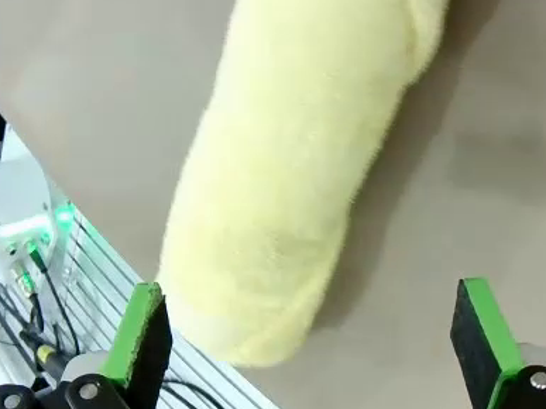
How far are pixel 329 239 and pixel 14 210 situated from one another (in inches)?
22.86

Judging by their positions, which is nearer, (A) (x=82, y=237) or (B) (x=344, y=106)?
(B) (x=344, y=106)

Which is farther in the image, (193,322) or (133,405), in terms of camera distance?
(193,322)

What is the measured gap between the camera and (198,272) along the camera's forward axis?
217 mm

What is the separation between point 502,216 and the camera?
0.206 m

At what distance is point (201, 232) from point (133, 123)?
16.4cm

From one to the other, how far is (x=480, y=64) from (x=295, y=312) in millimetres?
137

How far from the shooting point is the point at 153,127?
33.3 centimetres

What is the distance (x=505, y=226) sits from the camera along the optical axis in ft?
0.678

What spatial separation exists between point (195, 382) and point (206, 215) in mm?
425

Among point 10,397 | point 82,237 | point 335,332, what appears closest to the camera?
point 10,397

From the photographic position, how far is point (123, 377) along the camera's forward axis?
0.104 m

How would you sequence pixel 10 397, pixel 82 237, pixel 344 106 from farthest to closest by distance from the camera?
pixel 82 237
pixel 344 106
pixel 10 397

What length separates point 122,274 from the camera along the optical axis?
2.048ft

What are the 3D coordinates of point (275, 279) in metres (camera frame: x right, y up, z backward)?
(0.001, -0.032, -0.215)

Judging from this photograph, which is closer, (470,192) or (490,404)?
(490,404)

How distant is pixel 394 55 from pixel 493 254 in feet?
0.327

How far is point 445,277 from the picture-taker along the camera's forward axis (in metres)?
0.227

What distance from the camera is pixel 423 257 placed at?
232mm

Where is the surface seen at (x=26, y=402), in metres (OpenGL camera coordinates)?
(-0.051, -0.041, -0.091)

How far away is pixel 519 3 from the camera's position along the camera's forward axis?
18.6 centimetres

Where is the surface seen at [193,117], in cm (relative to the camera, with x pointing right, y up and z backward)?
(-4.9, 5.2, -30.7)

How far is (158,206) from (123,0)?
0.149 metres
